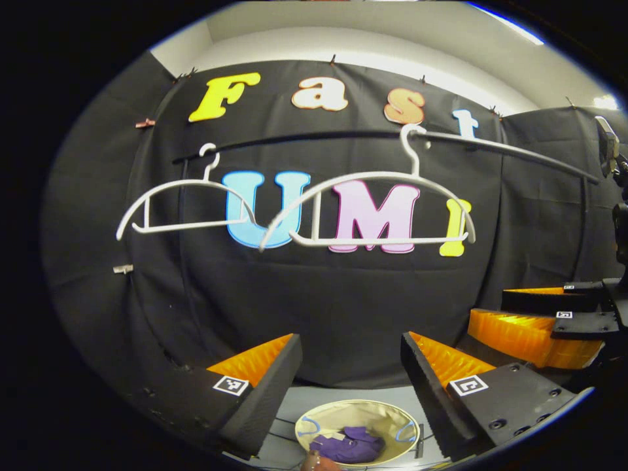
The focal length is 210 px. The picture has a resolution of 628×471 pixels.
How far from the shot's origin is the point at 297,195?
69.6cm

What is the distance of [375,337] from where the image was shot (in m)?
0.725

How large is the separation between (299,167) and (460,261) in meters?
0.771

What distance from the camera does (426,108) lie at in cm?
69.0

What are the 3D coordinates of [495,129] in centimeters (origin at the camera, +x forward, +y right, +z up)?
(67.4, 95.9, 69.6)

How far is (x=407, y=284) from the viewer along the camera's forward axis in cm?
70.8

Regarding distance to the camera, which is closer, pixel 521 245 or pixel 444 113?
pixel 521 245

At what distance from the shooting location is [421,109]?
27.18 inches

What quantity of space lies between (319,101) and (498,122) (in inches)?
40.86

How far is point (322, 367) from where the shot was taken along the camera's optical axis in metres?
0.742

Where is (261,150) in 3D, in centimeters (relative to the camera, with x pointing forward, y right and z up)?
(69.6, -20.5, 34.8)

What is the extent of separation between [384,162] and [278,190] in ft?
1.332

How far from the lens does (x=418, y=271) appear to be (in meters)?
0.705

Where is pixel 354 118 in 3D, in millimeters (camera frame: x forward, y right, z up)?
(696, 136, 525)

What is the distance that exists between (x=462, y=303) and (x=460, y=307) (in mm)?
27

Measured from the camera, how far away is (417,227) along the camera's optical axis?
2.312ft

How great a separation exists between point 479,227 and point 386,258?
48.2cm

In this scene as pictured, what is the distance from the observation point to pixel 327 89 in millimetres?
690

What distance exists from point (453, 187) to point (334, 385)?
3.807ft
